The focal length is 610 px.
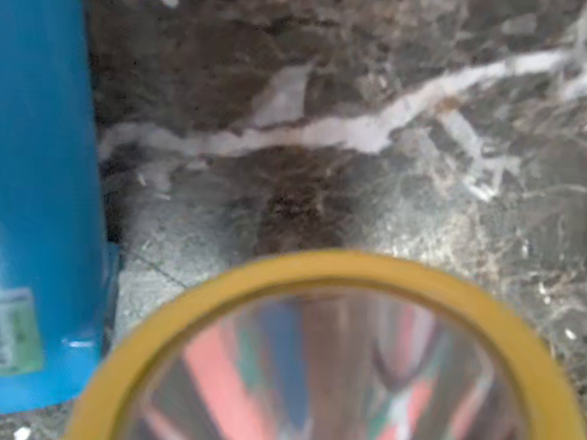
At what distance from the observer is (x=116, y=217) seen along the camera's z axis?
0.118m

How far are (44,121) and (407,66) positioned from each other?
0.197 ft

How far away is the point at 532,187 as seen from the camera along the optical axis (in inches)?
4.70

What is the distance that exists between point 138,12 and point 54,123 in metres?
0.028

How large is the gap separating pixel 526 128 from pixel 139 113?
7.2cm

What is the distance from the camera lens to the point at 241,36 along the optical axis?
0.105 meters

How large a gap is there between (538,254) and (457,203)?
0.075 ft

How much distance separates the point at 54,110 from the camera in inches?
3.26

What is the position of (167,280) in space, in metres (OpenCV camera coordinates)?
(-0.025, 0.011, 0.125)

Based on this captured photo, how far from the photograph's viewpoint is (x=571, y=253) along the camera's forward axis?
0.416 feet

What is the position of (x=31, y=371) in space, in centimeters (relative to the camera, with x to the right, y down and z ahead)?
(-3.9, 2.2, 9.6)

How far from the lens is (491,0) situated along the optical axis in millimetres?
104

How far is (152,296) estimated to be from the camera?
0.126 m

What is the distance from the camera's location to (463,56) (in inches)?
4.24

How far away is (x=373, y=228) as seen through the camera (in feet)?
0.400

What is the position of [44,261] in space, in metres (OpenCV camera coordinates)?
(-0.034, 0.005, 0.090)
